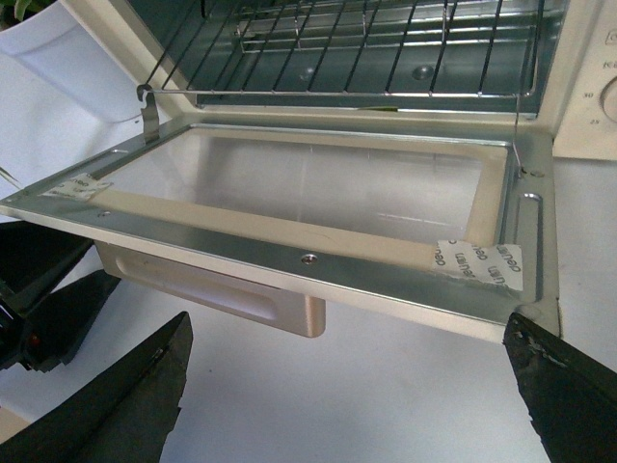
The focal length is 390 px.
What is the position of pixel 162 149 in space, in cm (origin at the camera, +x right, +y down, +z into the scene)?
(-10.9, -6.5, 28.5)

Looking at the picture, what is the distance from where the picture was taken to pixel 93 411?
6.5 centimetres

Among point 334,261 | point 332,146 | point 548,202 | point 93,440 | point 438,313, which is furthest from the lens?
point 332,146

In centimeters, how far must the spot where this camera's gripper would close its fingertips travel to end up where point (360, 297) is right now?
3.1

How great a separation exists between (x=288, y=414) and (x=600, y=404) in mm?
195

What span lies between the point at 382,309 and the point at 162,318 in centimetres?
22.4

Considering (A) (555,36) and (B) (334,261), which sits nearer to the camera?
(B) (334,261)

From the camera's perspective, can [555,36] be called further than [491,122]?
No

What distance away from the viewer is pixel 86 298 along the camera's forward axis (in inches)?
12.54

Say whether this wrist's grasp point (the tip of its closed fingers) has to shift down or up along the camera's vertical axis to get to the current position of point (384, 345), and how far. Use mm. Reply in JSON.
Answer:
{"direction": "down", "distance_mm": 45}

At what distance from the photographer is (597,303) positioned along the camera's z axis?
0.209 metres

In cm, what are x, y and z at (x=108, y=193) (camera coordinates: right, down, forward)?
(-11.7, -2.5, 22.2)

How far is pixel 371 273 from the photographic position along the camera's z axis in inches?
5.38

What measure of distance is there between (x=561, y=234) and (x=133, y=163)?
27.9 centimetres

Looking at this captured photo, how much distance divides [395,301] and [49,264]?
25.4cm

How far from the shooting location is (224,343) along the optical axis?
27.1 cm

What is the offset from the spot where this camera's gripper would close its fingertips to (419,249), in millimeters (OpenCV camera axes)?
(35, -17, 50)

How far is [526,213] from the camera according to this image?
0.161 m

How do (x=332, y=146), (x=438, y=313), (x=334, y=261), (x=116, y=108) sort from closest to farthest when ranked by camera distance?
(x=438, y=313), (x=334, y=261), (x=332, y=146), (x=116, y=108)

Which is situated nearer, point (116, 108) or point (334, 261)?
point (334, 261)

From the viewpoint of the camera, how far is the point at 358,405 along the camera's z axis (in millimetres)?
225

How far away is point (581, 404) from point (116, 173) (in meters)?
0.260

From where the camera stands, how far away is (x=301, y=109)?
27.7 cm

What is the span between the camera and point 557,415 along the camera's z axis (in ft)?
0.265

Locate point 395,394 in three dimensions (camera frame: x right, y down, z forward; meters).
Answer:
(0.050, 0.092, 0.221)

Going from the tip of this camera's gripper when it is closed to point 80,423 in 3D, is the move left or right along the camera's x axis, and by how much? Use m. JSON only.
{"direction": "left", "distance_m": 0.045}

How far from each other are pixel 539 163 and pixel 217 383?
234mm
